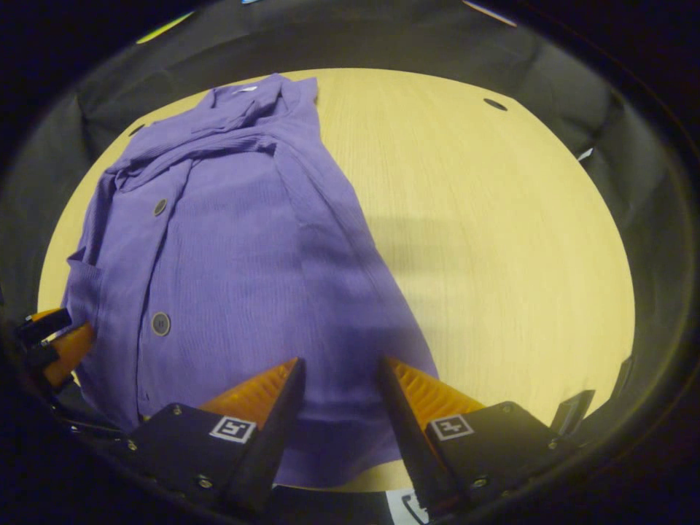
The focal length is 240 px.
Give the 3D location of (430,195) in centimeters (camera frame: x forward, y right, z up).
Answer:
(19.3, 7.3, 6.9)

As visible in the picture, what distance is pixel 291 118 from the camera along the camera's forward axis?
20.6cm

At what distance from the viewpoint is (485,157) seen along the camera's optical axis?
0.221 metres

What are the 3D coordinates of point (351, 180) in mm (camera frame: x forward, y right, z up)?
(199, 2, 84)

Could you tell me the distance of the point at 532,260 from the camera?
17.0 centimetres

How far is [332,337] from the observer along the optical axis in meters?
0.139

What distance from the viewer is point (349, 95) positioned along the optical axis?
0.273m

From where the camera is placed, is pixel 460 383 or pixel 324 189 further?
pixel 324 189

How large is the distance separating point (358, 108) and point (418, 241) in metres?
0.239

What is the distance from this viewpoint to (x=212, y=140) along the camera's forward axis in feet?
0.622

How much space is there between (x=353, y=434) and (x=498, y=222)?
0.230 meters

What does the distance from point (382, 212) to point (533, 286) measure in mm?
155

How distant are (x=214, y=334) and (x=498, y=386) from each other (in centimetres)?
21.6

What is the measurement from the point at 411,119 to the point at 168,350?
0.381 meters

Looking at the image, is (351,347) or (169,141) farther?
(169,141)

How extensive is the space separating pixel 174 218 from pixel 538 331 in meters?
0.344

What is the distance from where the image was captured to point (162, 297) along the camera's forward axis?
0.465 ft

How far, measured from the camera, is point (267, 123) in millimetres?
205

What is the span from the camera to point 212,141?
189mm

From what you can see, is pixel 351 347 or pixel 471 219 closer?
pixel 351 347

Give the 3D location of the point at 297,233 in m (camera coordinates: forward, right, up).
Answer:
(0.163, -0.037, 0.024)
